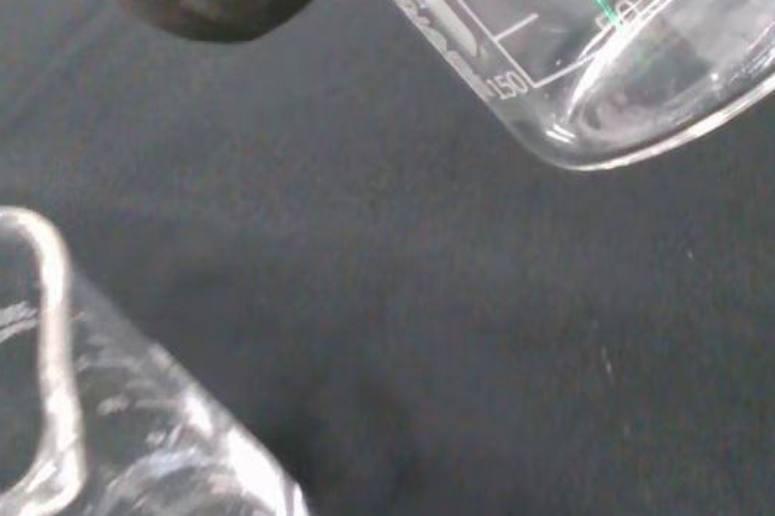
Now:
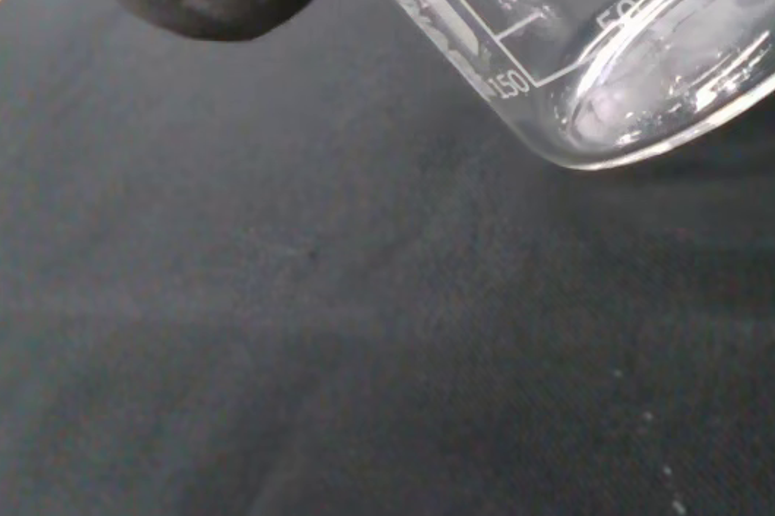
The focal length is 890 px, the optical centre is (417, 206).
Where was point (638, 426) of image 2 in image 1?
[592, 328]
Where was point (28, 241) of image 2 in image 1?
[105, 153]
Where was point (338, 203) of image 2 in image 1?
[389, 170]
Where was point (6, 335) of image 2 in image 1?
[109, 226]
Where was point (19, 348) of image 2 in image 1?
[126, 238]
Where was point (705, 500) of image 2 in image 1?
[625, 366]
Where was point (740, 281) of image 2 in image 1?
[652, 259]
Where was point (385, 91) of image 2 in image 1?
[417, 90]
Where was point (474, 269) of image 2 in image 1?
[493, 230]
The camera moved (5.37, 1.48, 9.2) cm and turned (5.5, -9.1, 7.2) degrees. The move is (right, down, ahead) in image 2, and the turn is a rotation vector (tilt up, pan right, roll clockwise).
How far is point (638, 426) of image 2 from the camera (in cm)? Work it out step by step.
In image 1: (592, 328)
Lens distortion: small
Corrected for the turn = (592, 328) rotated by (-5.5, 9.1, -7.2) degrees = (770, 391)
Parallax in x = 770 − 638 = 132 px
Pixels from centre = 770 − 417 = 353 px
Depth = (focal length × move right − pixels from centre × move ahead) ÷ parallax = (890 × 5.37 − 353 × 9.2) ÷ 132 = (4779.3 − 3247.6) ÷ 132 = 1531.7 ÷ 132 = 11.6 cm
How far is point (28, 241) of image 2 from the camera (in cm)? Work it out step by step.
In image 1: (105, 153)
Lens distortion: small
Corrected for the turn = (105, 153) rotated by (-5.5, 9.1, -7.2) degrees = (257, 268)
Parallax in x = 257 − 28 = 229 px
Pixels from centre = 257 − 417 = -160 px
Depth = (focal length × move right − pixels from centre × move ahead) ÷ parallax = (890 × 5.37 − (-160) × 9.2) ÷ 229 = (4779.3 − (-1472)) ÷ 229 = 6251.3 ÷ 229 = 27.3 cm
